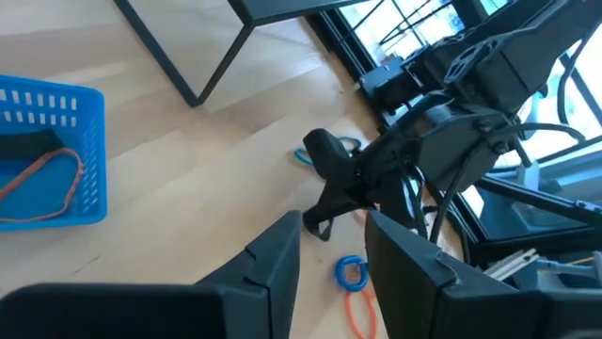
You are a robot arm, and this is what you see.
Tell me how to nudge the arm so it's aiming right at the small blue slotted plastic tray at (42, 104). left: 22.3 centimetres and up: 2.3 centimetres
Is the small blue slotted plastic tray at (42, 104) beyond where the jaws end up after a 7 centimetres advance along their pointing direction? Yes or no? yes
